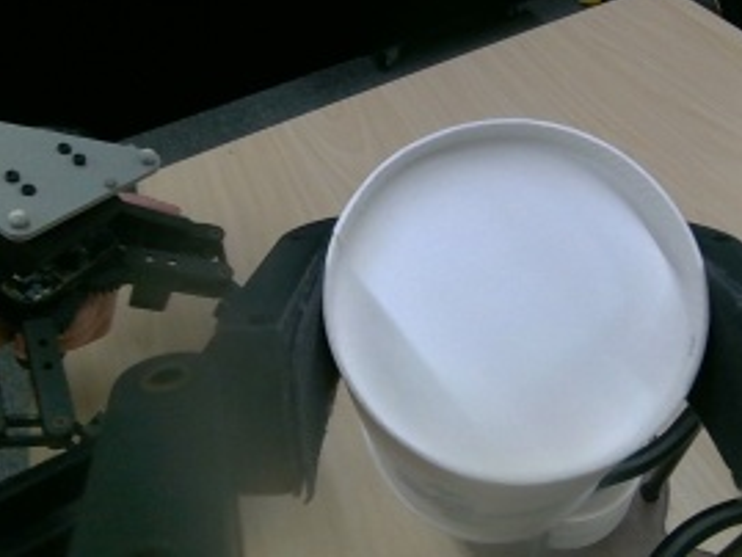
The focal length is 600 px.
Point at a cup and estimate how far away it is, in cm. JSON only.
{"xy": [514, 296], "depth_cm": 8.4}
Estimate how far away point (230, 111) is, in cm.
154.4
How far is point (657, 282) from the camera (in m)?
0.084
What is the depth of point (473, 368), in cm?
8.0
